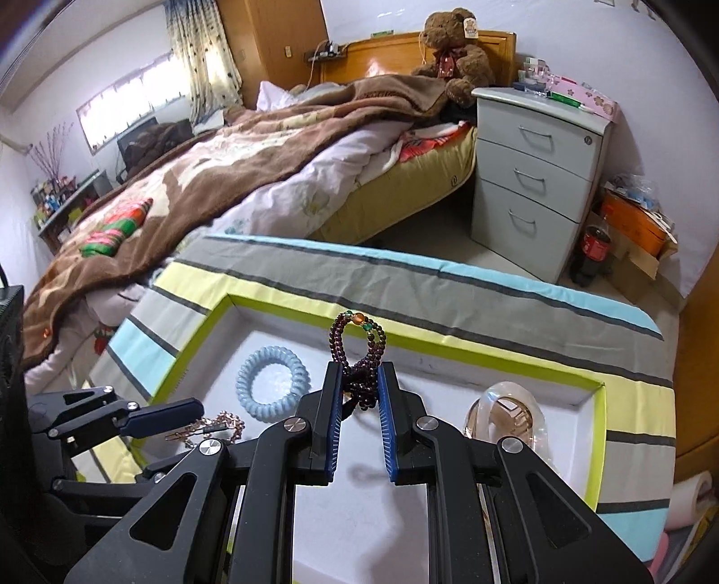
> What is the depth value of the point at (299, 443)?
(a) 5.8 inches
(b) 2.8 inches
b
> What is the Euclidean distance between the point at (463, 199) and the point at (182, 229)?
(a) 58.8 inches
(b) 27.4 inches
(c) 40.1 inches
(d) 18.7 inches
c
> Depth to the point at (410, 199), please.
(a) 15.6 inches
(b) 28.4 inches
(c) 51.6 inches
b
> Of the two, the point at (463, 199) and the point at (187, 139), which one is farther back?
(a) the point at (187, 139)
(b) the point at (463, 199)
a
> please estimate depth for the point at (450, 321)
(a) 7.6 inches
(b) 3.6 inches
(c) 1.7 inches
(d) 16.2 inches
a
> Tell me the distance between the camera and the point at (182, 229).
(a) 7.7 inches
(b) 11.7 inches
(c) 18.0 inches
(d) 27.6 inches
c
